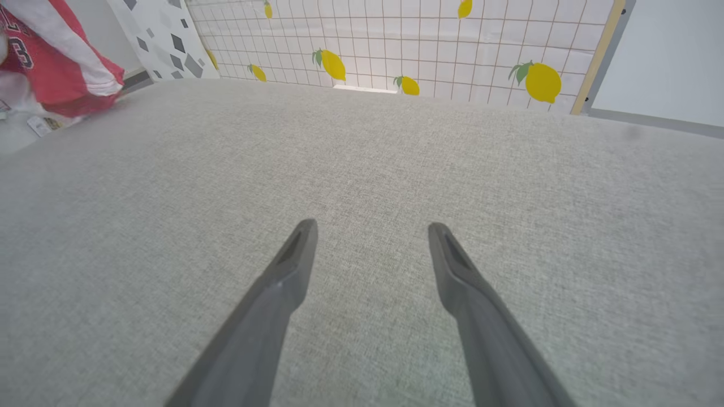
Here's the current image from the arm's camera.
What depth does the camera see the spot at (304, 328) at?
12.6 centimeters
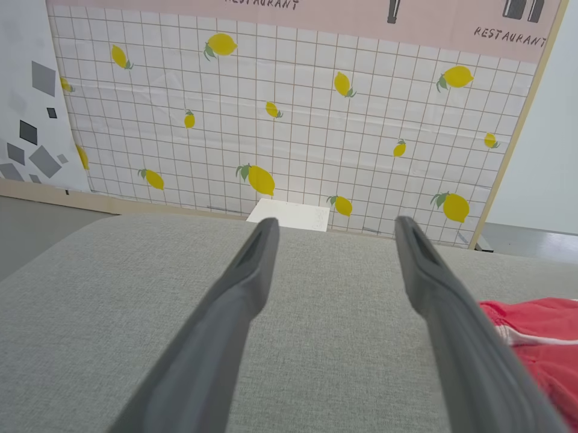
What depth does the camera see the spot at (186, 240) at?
36.2 centimeters
